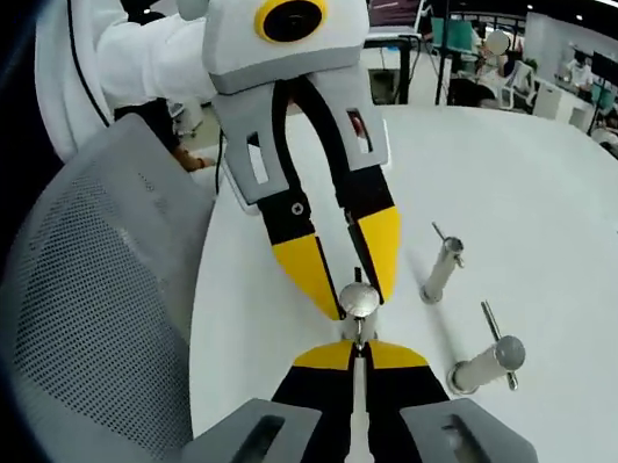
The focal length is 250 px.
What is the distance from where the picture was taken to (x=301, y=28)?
0.071m

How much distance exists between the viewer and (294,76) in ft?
0.345

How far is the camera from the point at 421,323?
0.158 metres

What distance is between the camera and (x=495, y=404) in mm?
99

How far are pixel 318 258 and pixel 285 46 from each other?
0.094 m

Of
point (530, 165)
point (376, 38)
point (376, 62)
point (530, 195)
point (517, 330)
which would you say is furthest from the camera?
point (376, 62)

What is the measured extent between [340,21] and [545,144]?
58.6 centimetres

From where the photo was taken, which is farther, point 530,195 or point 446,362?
point 530,195

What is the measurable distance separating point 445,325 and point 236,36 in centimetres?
21.2

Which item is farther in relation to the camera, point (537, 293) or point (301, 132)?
point (301, 132)

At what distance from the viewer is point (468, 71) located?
1.633 m

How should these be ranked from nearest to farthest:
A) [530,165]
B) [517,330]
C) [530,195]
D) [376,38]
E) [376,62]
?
[517,330] < [530,195] < [530,165] < [376,38] < [376,62]

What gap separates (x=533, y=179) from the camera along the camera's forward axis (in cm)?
25.4

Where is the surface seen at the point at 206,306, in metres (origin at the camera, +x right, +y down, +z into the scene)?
(-0.092, 0.065, 0.197)

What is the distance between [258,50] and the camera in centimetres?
8.1

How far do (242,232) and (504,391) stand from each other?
277 mm

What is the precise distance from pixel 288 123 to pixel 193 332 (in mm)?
415

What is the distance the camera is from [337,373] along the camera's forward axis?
0.247ft

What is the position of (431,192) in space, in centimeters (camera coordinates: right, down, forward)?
(14.1, -4.7, 25.8)

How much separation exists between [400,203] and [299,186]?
17.2 cm

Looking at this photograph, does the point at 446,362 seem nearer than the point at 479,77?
Yes

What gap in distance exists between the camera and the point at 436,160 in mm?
306

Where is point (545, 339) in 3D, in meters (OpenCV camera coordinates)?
(0.187, 0.091, 0.115)
